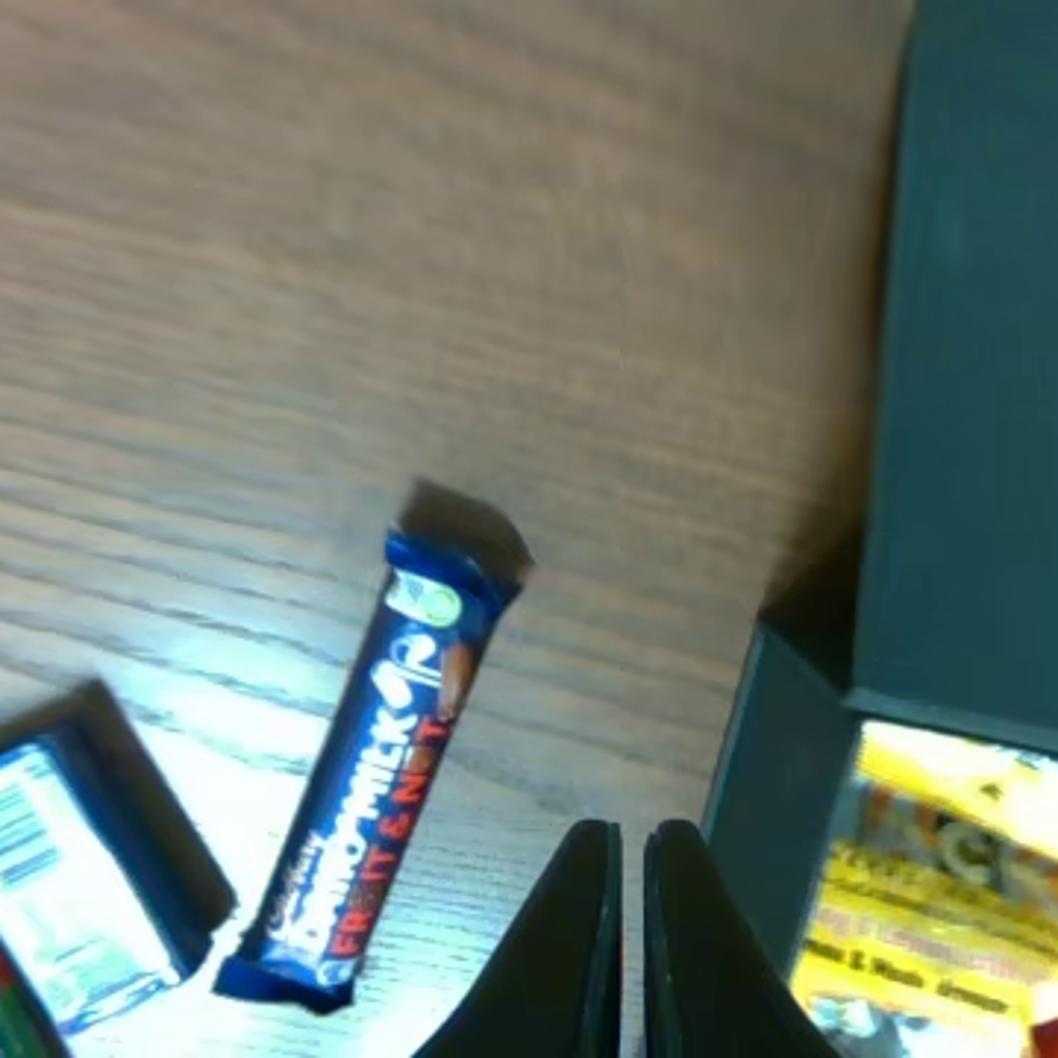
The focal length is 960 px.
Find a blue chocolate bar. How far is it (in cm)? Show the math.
Location: (289, 965)
Edge pixels: (283, 1001), (458, 552)
Size in pixels = √((458 - 283)² + (1001 - 552)²) = 482 px
Physical size ≈ 13.7 cm
Depth = focal length · physical size / size in pixels = 960 · 13.7 / 482 = 27.3 cm
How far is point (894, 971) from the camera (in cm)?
23.7
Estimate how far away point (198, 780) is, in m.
0.269
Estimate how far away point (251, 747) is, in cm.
26.9
